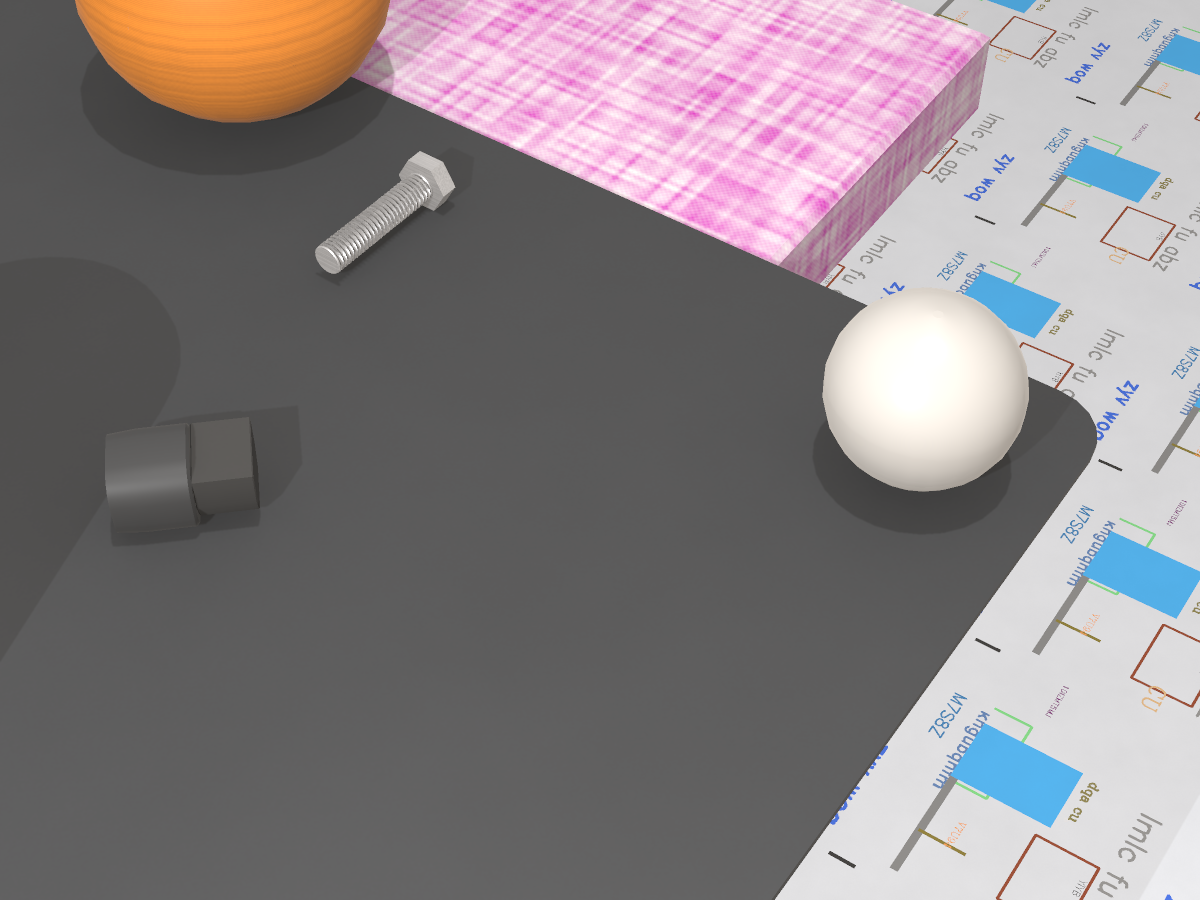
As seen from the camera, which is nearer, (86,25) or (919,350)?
(919,350)

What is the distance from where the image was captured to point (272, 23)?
0.462m

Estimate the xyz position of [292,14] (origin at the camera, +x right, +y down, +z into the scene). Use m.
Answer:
(-0.073, -0.104, 0.464)

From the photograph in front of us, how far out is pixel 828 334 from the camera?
45.4 centimetres

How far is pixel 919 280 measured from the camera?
4.941 ft

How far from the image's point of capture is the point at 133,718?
378mm

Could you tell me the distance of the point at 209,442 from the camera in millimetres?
408

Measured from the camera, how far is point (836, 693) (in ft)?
1.255

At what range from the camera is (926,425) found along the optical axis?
39.1cm

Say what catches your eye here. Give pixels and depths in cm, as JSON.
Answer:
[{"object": "ball", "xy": [925, 389], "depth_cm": 38.9}]

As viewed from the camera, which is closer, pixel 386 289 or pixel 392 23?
pixel 386 289

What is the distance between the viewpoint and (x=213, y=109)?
483mm

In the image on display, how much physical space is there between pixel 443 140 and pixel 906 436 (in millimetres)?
169

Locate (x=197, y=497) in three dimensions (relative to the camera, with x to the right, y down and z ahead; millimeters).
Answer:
(-83, 10, 403)

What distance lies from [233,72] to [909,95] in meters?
0.179

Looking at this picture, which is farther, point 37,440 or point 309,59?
point 309,59

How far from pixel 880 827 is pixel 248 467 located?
0.830 meters
